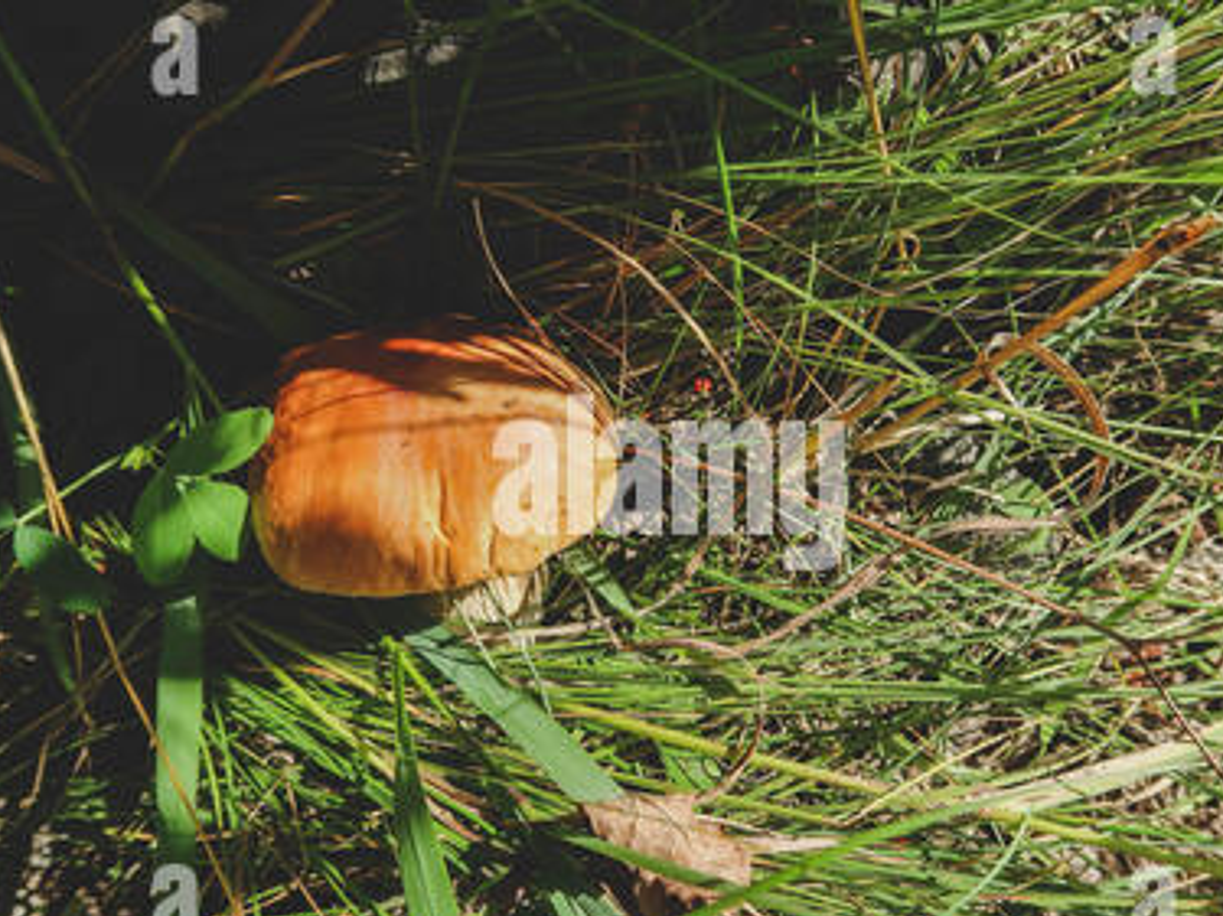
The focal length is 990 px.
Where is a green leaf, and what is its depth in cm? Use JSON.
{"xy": [422, 858], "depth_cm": 21.8}
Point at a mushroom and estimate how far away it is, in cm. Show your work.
Location: (432, 464)
Edge pixels: (252, 487), (611, 444)
Size in the image = sqrt((611 - 252)**2 + (487 - 444)**2) = 362 px
Physical size ~ 7.6 cm
Depth = focal length * physical size / size in the image = 990 * 7.6 / 362 = 20.8 cm
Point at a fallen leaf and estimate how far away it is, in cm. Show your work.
Location: (679, 845)
Edge pixels: (591, 826), (833, 842)
Size in the image = sqrt((833 - 591)**2 + (842 - 826)**2) = 243 px
Physical size ~ 5.6 cm
Depth = focal length * physical size / size in the image = 990 * 5.6 / 243 = 22.8 cm
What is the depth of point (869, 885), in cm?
23.8
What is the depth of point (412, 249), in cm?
25.1
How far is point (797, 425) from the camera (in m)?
0.270
